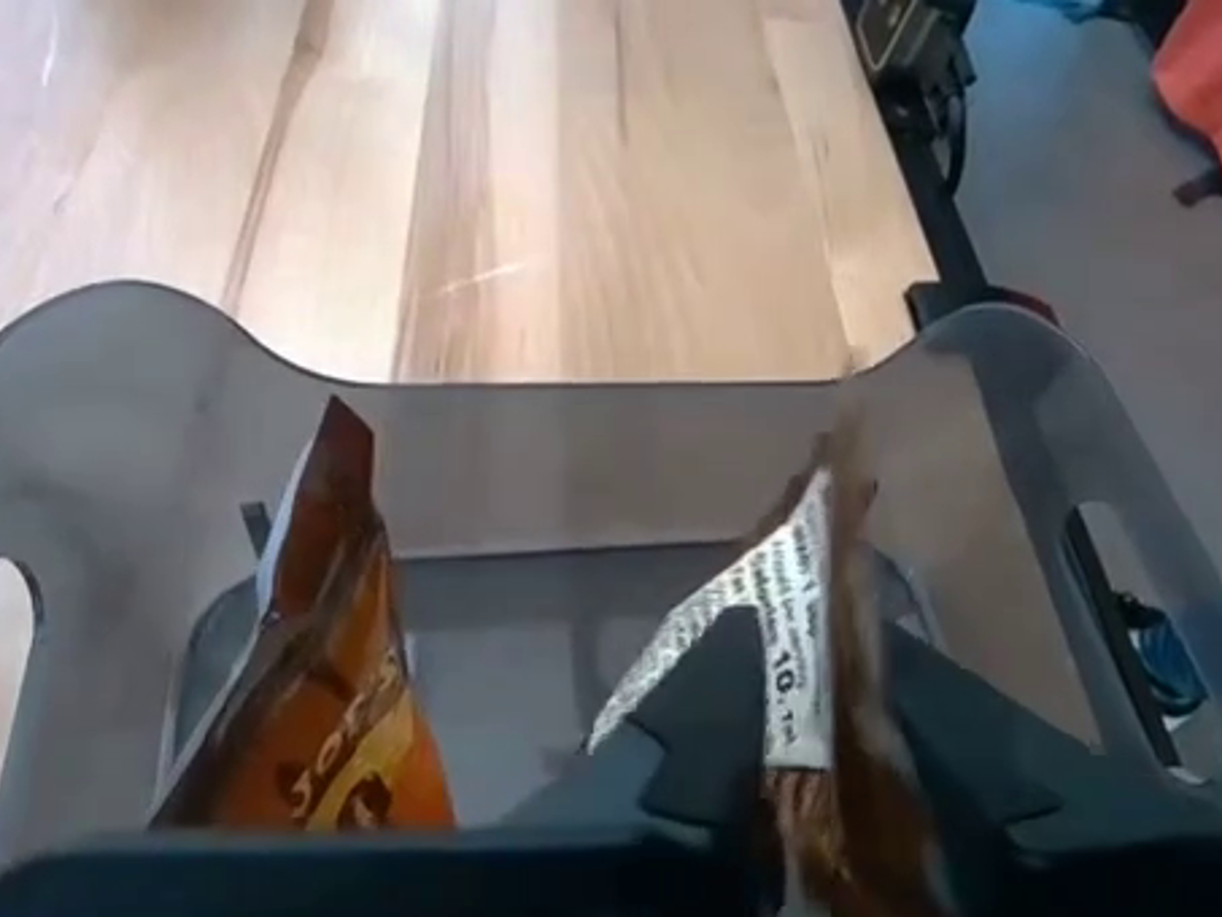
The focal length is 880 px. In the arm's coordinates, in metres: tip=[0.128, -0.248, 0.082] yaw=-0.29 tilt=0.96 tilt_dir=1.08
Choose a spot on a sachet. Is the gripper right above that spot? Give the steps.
Sachet: pixel (789, 678)
Spot straight below the gripper: (789, 647)
Offset right in the image ≈ -0.007 m
Offset up in the image ≈ -0.011 m
Image right, in the arm's axes = (cos(yaw), sin(yaw)) = (cos(-0.29), sin(-0.29)) = (0.958, -0.286)
Image up, in the arm's axes = (-sin(yaw), cos(yaw)) = (0.286, 0.958)
Move = offset right × image right + offset up × image up = -0.007 × (0.958, -0.286) + (-0.011) × (0.286, 0.958) = (-0.010, -0.009) m
Goal = tip + move = (0.128, -0.248) + (-0.010, -0.009) = (0.118, -0.257) m
Distance to move = √((-0.010)² + (-0.009)²) = 0.013 m
Lined up (within 0.02 m)? 0.013 < 0.02, so yes
